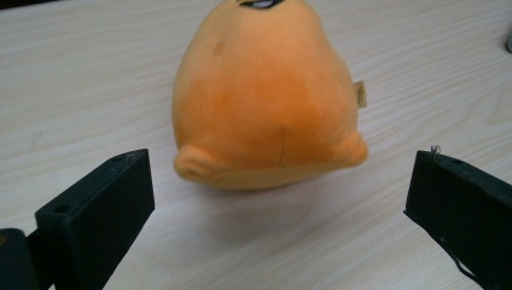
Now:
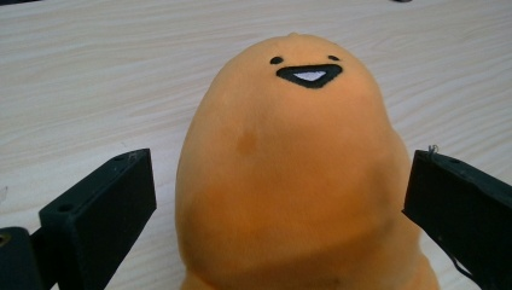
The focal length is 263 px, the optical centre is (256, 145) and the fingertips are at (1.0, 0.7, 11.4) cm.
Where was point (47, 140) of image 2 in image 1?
[70, 99]
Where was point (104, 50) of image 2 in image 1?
[114, 33]
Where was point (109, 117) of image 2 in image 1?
[120, 81]
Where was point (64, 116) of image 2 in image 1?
[84, 81]
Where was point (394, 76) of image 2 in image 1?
[359, 42]
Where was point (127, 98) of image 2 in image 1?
[134, 67]
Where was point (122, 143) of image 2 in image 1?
[132, 98]
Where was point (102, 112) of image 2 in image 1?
[114, 78]
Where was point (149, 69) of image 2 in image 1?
[151, 46]
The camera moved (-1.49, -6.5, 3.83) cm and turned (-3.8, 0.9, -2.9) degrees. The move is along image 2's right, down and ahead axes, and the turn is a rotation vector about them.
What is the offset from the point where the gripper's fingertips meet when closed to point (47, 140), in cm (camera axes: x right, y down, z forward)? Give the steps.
Same point in image 1: (70, 99)
Lens distortion: small
Without the rotation = (70, 99) rotated by (3.8, -0.9, 2.9) degrees = (64, 70)
Shift in y = 70 - 140 = -70 px
Pixels from centre = 70 - 145 = -75 px
Depth = (focal length · move down - pixels from centre · move ahead) / shift = (263 · (-6.5) - (-75) · 3.83) / (-70) = (-1709.5 - (-287.25)) / (-70) = -1422.25 / (-70) = 20.3 cm
Right of the camera ≈ -16.3 cm
Down from the camera ≈ -0.3 cm
Offset = (right, down, depth) - fingertips = (-16.3, -0.3, 20.3) - (1.0, 0.7, 11.4) = (-17.3, -1.0, 8.9) cm
Between the fingers? no
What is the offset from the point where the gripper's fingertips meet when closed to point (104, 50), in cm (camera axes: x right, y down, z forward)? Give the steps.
Same point in image 1: (114, 33)
Lens distortion: small
Without the rotation = (114, 33) rotated by (3.8, -0.9, 2.9) degrees = (110, 3)
Shift in y = 3 - 50 = -47 px
Pixels from centre = 3 - 145 = -142 px
Depth = (focal length · move down - pixels from centre · move ahead) / shift = (263 · (-6.5) - (-142) · 3.83) / (-47) = (-1709.5 - (-543.86)) / (-47) = -1165.64 / (-47) = 24.8 cm
Right of the camera ≈ -14.4 cm
Down from the camera ≈ -9.1 cm
Offset = (right, down, depth) - fingertips = (-14.4, -9.1, 24.8) - (1.0, 0.7, 11.4) = (-15.4, -9.8, 13.4) cm
Between the fingers? no
